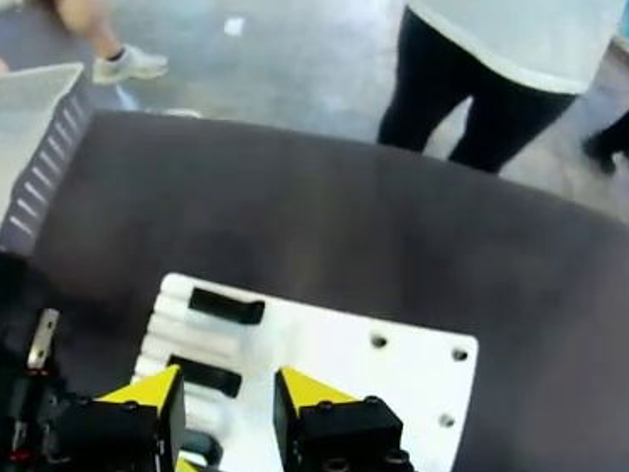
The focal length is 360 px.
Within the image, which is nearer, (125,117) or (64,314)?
(64,314)

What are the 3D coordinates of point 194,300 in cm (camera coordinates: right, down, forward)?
(-9.5, 5.3, 27.3)

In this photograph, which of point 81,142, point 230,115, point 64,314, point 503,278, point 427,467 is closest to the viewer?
point 427,467

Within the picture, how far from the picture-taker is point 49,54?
732 millimetres

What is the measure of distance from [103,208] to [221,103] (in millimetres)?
1107

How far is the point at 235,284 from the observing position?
1.008ft

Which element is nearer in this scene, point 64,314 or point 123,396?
point 123,396

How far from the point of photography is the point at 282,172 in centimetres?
35.4

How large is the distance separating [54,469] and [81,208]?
34.2 centimetres

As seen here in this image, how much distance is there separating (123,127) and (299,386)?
1.251 feet

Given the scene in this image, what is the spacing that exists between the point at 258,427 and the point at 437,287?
19.9cm

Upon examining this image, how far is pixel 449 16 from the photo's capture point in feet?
1.369

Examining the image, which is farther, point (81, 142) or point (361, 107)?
point (361, 107)

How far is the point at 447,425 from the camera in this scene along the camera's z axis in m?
0.264

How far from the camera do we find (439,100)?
25.27 inches

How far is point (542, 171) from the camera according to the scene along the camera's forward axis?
4.201 ft

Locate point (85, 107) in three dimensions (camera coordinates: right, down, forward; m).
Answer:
(-0.273, -0.164, 0.351)

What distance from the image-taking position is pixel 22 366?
107 mm

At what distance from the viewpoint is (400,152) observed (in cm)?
37.3

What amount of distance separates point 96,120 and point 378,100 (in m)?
1.188

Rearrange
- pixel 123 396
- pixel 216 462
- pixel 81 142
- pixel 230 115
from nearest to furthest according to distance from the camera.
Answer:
pixel 123 396
pixel 216 462
pixel 81 142
pixel 230 115

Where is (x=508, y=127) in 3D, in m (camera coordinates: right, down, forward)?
(0.376, -0.201, 0.584)

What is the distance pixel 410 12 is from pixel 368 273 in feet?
1.482
